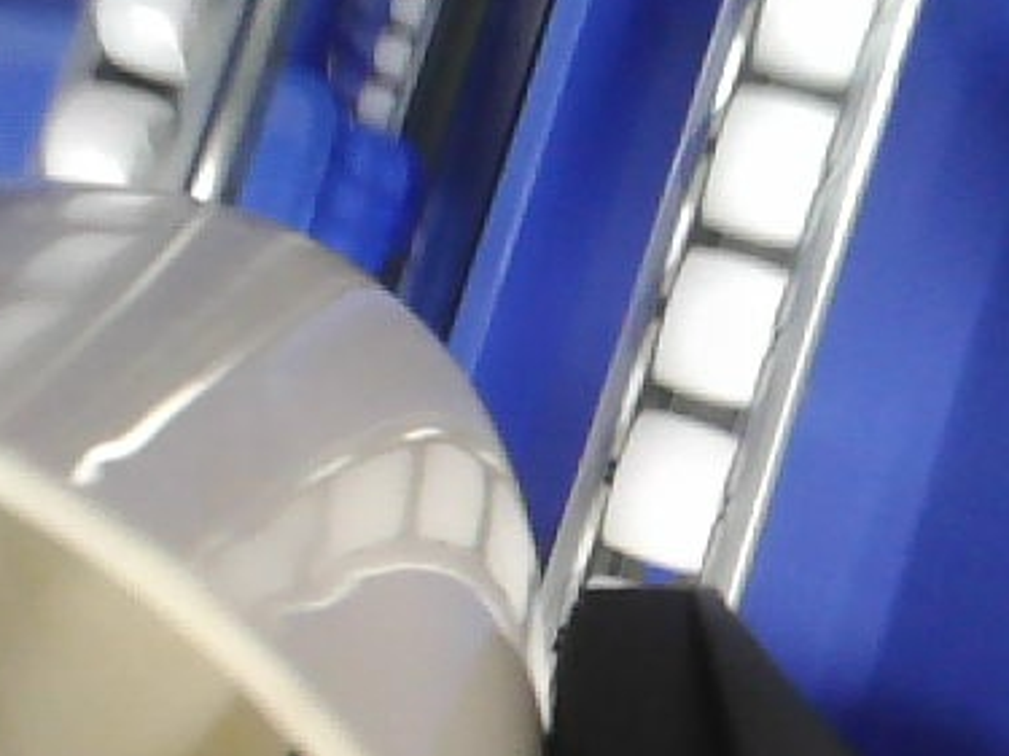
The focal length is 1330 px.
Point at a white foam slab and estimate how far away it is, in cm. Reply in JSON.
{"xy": [725, 308], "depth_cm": 27.5}
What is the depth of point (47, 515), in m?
0.071
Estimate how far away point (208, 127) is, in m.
0.300
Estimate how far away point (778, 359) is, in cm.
27.9
